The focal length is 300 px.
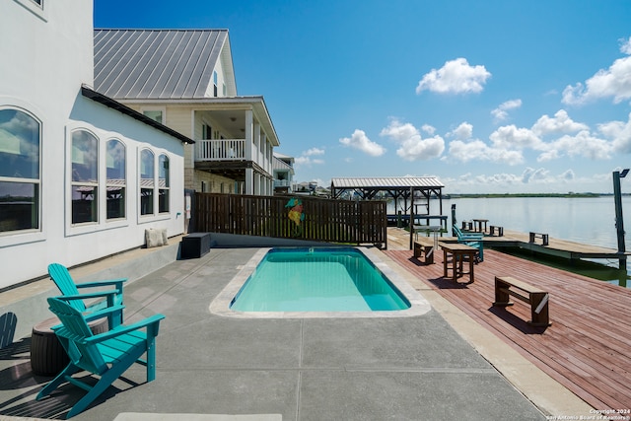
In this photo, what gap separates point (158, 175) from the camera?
9.24 m

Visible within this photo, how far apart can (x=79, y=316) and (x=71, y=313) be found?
0.22ft

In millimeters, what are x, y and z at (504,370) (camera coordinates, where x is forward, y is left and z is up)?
(3094, -1934, -1636)

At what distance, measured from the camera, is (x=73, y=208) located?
5.68 meters

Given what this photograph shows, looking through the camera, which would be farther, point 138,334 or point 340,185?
point 340,185

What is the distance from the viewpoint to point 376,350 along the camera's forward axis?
3.53 meters

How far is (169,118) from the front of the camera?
45.5 feet

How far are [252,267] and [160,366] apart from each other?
183 inches

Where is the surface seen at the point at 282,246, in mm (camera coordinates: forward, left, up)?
(11430, 1250, -1380)

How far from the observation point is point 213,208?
1208 cm

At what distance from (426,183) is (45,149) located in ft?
74.9

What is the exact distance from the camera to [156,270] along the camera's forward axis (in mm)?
7523

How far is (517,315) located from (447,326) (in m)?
1.36

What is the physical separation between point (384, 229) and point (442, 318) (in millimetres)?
7114

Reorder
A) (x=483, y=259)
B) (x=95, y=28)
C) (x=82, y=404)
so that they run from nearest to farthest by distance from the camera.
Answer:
(x=82, y=404)
(x=483, y=259)
(x=95, y=28)

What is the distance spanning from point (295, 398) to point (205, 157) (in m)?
13.1

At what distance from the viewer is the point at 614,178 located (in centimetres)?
1176

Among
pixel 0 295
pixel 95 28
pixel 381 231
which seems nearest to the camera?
pixel 0 295

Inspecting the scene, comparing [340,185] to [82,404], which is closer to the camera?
[82,404]

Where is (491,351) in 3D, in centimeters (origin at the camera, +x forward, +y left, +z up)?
(349, -203, -163)

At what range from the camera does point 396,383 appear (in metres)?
2.88

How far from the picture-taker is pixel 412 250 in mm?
10805

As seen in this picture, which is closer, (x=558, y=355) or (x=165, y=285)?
(x=558, y=355)
